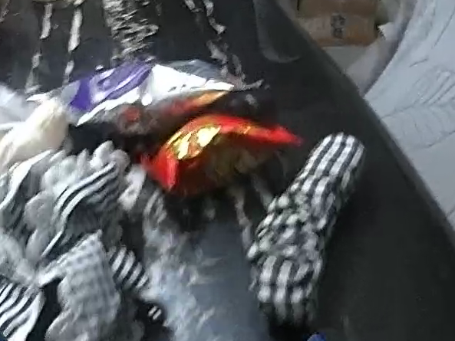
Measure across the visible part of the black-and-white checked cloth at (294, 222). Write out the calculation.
Physical span ≈ 2.6 cm
Edges: (266, 214), (329, 234)
Apparent span = √((329 - 266)² + (234 - 214)²) = 66 px
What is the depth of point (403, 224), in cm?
19.7
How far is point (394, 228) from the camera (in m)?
0.197
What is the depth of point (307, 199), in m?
0.178
